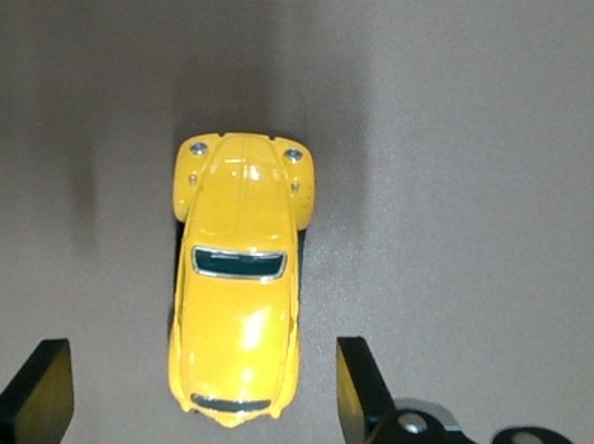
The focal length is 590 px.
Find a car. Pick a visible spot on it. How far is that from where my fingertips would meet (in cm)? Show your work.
Where the fingertips would meet: pixel (204, 355), depth ≈ 16.4 cm
Car: pixel (241, 185), depth ≈ 17.2 cm
Ahead = object depth - fingertip depth = 17.2 - 16.4 = 0.8 cm
Right of the fingertips ≈ 1.0 cm
Down from the fingertips ≈ -4.7 cm
Total distance = √(ahead² + right² + down²) = √(0.8² + 1.0² + (-4.7)²) = 4.9 cm
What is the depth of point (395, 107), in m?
0.202
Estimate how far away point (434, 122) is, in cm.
20.2
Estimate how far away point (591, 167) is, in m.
0.203
